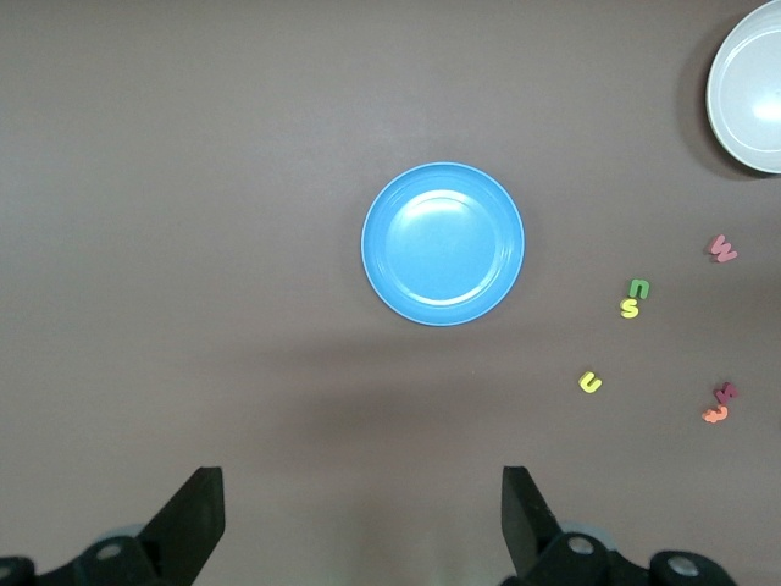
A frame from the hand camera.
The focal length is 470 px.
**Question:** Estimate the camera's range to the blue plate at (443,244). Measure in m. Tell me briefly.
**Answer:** The blue plate at (443,244) has a depth from the camera of 0.591 metres.

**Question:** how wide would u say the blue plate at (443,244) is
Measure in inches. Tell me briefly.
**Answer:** Width-wise, the blue plate at (443,244) comes in at 7.8 inches.

